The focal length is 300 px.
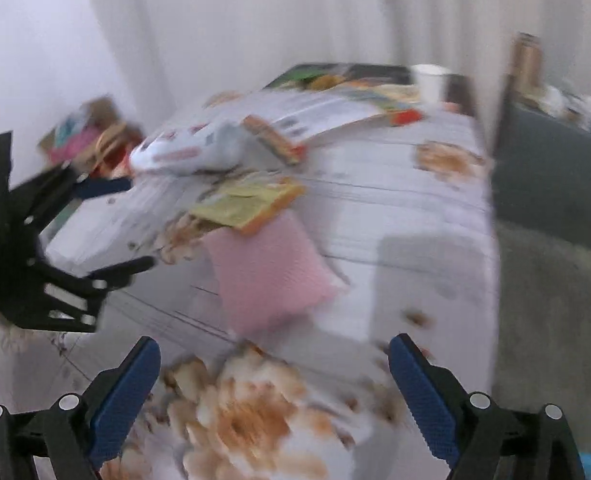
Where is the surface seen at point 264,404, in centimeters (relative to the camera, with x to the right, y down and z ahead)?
(-1.9, 10.7, 17.3)

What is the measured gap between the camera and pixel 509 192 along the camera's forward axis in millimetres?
738

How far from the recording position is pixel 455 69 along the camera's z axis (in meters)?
0.688

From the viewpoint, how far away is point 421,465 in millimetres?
129

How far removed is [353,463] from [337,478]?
0.013 metres

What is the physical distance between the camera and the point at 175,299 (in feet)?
0.782

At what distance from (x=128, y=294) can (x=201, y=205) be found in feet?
0.369

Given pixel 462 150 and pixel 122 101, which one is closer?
pixel 462 150

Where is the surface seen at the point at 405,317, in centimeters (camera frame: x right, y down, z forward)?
(7.9, 5.4, 19.7)

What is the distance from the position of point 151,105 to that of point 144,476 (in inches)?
53.72

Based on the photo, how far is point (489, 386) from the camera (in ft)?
0.502

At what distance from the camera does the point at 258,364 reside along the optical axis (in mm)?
192

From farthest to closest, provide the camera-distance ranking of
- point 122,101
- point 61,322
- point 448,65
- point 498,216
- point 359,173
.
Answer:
point 122,101 → point 498,216 → point 448,65 → point 359,173 → point 61,322

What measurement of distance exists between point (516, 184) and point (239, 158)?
82.3 cm

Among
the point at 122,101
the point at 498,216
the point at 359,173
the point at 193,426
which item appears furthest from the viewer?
the point at 122,101

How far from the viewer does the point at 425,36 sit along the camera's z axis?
650 millimetres

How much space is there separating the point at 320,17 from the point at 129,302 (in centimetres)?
90.0

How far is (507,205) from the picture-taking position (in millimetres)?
764

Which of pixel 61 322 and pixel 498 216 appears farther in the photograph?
pixel 498 216

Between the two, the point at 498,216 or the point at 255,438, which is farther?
the point at 498,216

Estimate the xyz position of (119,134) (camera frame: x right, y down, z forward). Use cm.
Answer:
(-75.5, -47.5, 107.4)

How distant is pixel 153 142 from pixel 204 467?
352 mm

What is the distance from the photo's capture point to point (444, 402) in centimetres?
6.9
